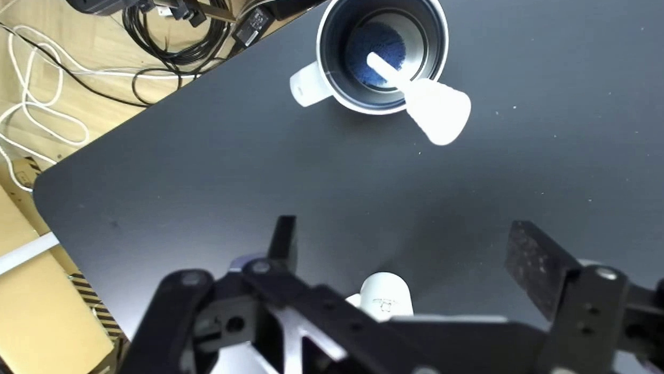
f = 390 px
Operator: Depth check: which is nearer the camera, the spot at pixel 299,350 or the spot at pixel 387,208?
Robot: The spot at pixel 299,350.
Operator: Depth check: which is nearer the camera, the spot at pixel 14,277 or the spot at pixel 293,59?
Robot: The spot at pixel 293,59.
Operator: Depth check: which is nearer the camera, the spot at pixel 87,73 or the spot at pixel 468,93?
Robot: The spot at pixel 468,93.
Operator: Say the depth of the spot at pixel 6,306.
Robot: 117.3 cm.
Operator: What's the spatial distance between the spot at pixel 387,208 and the spot at pixel 468,93?
Robot: 17.6 cm.
Operator: Can you measure the spot at pixel 299,350 to the spot at pixel 6,306?
Robot: 148.3 cm.
